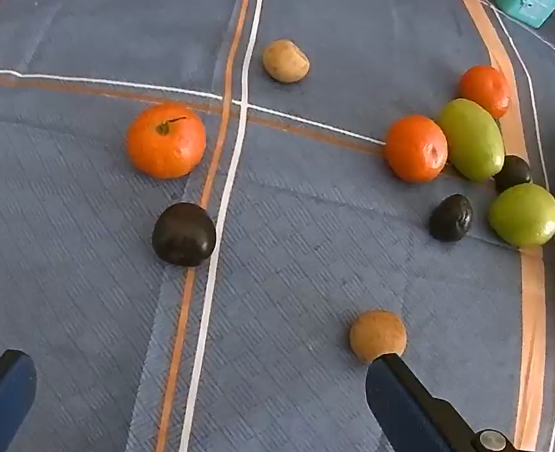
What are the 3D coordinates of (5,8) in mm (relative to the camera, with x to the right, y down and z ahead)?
(-190, -165, 210)

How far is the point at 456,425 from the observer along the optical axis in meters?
0.076

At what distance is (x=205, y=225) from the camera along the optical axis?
0.560 feet

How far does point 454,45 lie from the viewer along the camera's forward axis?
28.0cm

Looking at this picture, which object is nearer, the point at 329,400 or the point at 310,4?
the point at 329,400

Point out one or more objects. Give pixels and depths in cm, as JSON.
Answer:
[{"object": "brown fruit", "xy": [377, 335], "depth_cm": 17.1}, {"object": "plum", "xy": [183, 234], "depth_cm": 16.5}]

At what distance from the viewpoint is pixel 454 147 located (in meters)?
0.222

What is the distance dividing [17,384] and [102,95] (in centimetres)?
17.1

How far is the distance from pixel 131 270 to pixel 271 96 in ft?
0.415

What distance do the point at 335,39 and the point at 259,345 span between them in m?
0.203

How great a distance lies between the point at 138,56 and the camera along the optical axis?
21.4 cm

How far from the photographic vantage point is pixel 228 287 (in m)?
0.180

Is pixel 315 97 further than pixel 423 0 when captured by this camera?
No

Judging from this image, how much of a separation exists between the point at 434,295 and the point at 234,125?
0.468 ft

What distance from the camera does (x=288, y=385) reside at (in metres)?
0.170

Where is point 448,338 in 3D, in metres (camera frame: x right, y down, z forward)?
(0.095, 0.059, 0.198)

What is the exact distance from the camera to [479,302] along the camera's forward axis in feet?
0.688

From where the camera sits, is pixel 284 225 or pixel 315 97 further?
pixel 315 97
